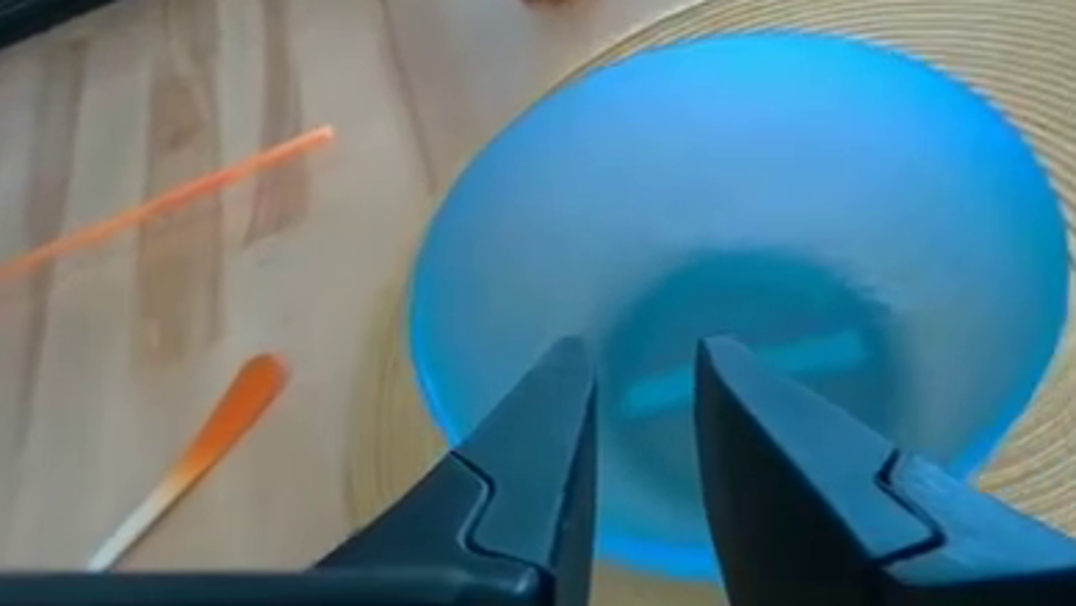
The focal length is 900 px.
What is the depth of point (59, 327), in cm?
39.4
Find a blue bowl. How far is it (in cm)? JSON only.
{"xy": [748, 297], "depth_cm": 30.9}
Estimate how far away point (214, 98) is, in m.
0.479
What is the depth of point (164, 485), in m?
0.323
